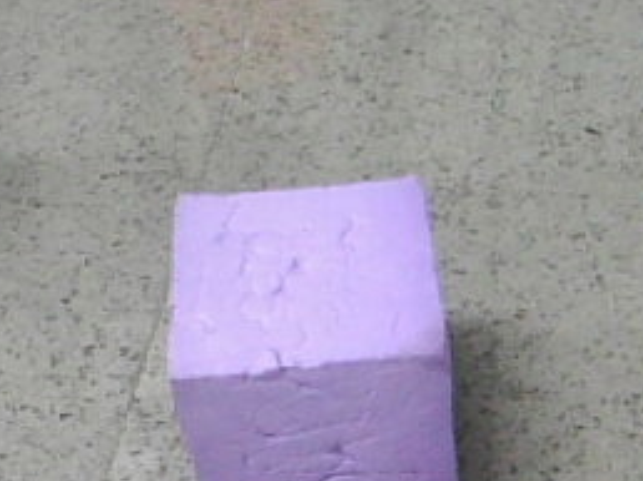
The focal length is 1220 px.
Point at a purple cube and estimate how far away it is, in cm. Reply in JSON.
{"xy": [307, 345], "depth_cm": 25.4}
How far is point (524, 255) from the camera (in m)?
0.358
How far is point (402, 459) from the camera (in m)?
0.275
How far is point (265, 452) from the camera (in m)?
0.268
